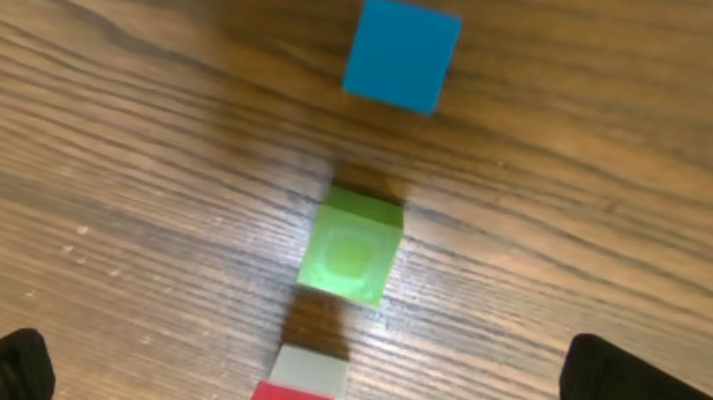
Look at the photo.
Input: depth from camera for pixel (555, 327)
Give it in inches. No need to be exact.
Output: about 7 inches
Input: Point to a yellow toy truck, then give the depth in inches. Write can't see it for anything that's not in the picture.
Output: can't see it
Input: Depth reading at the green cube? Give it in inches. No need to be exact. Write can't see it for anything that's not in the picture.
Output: about 6 inches
